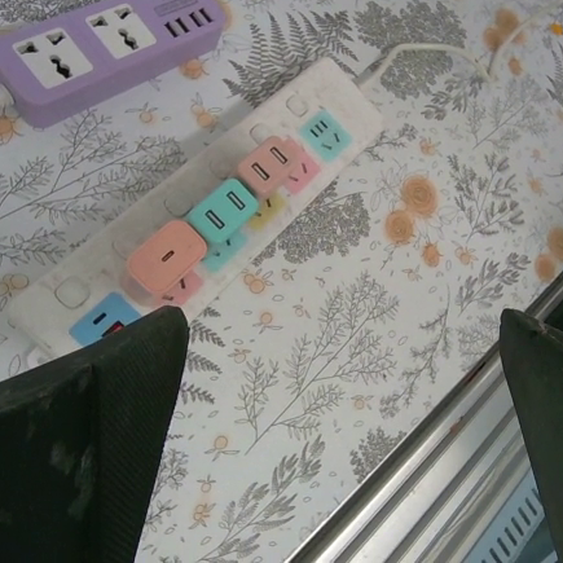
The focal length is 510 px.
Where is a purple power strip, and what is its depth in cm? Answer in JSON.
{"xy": [61, 65], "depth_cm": 32.0}
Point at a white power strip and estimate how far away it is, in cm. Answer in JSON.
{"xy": [58, 303], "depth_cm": 28.4}
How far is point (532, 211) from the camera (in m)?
0.527
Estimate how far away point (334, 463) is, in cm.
36.4
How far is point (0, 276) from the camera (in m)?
0.300
